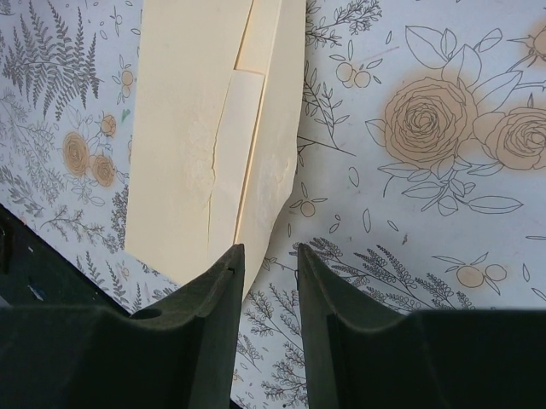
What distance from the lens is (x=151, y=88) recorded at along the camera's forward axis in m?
0.241

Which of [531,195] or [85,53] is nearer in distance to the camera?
[531,195]

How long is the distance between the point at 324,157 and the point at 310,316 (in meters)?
0.108

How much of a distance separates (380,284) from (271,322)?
0.081 metres

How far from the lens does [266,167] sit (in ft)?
0.655

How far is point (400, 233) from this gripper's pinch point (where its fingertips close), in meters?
0.072

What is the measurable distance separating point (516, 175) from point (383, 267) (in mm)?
75

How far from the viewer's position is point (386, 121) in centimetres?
16.7

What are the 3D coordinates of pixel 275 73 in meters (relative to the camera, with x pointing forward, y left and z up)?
(0.191, -0.002, 0.077)

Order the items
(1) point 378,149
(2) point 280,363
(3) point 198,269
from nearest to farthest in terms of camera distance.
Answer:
(1) point 378,149 → (2) point 280,363 → (3) point 198,269

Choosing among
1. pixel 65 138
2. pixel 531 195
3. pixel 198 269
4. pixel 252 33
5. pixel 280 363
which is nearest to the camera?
pixel 531 195

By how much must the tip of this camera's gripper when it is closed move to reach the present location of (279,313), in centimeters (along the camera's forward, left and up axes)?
(7.1, -0.5, -5.0)

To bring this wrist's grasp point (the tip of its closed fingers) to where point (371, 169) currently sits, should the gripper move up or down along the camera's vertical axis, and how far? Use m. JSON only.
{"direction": "up", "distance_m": 0.039}

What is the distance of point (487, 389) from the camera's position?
2.9 cm

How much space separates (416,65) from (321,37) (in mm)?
52

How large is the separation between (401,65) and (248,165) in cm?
10.1

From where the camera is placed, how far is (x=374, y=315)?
7.5 centimetres

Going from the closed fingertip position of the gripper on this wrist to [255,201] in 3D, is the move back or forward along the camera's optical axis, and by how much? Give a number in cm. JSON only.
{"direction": "forward", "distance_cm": 6.1}

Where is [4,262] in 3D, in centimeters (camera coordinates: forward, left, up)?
(41.0, 33.2, -6.8)

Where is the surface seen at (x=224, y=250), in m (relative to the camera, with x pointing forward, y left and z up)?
(0.233, 0.034, -0.029)

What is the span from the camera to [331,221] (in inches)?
7.52

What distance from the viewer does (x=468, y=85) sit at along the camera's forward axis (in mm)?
147

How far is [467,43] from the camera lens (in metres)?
0.145

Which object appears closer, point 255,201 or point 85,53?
point 255,201

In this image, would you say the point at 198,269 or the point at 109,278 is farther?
the point at 109,278

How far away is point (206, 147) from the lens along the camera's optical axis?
22.5cm

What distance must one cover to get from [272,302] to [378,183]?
0.104 m
